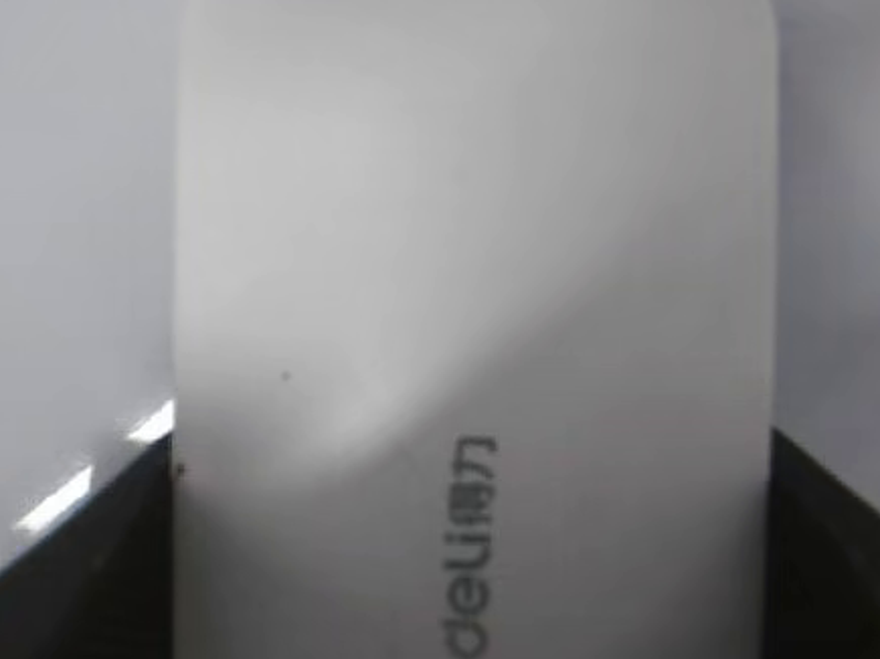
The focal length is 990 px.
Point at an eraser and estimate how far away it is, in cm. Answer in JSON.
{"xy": [470, 342], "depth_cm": 10.3}
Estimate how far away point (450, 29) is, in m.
0.103
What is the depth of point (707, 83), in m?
0.103
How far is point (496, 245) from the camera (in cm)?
10.3
